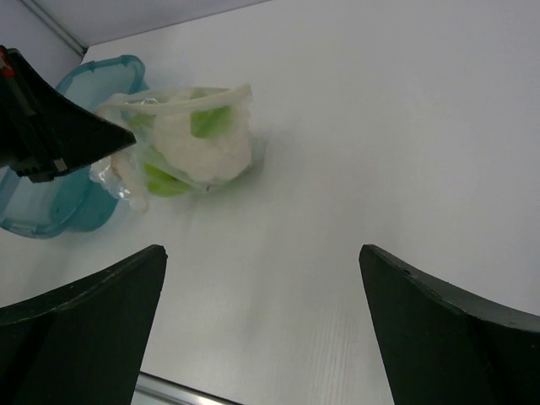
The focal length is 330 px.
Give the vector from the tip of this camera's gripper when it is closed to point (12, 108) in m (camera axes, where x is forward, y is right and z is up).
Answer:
(0.085, -0.181, 0.089)

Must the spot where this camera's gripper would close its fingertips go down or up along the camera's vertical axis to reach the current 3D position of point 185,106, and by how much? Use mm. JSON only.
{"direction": "up", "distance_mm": 130}

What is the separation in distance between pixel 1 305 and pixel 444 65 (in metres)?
0.830

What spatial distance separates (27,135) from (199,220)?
0.278 metres

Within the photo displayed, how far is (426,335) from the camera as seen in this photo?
0.089 metres

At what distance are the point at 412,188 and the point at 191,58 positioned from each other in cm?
53.1

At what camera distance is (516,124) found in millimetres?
379

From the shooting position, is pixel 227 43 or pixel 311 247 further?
pixel 227 43

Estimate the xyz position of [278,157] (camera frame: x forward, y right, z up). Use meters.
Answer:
(0.491, 0.013, 0.071)

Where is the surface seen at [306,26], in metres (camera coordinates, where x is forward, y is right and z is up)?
(0.591, 0.066, 0.322)

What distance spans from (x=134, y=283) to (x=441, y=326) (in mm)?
95

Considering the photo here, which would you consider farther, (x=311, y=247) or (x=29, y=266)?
(x=29, y=266)

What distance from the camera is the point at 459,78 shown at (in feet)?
1.416

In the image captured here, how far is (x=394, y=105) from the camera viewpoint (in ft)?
1.483

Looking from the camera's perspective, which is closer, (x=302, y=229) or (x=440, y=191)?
(x=440, y=191)

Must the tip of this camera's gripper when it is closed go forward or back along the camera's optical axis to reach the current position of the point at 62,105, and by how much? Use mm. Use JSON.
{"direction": "forward", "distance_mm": 128}

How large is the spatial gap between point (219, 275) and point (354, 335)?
0.622ft

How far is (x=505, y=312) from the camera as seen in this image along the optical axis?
79mm

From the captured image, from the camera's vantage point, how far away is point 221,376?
15.33 inches

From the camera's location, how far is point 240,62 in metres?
0.619

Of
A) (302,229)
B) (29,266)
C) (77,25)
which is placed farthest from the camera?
(77,25)

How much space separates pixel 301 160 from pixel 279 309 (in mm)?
206

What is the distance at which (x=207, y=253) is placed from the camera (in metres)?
0.468

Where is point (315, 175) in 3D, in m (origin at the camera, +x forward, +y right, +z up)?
(0.454, 0.062, 0.041)

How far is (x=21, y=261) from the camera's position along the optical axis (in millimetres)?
624

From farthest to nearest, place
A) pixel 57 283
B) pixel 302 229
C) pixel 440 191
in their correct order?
pixel 57 283 > pixel 302 229 > pixel 440 191

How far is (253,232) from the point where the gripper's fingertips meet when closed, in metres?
0.306
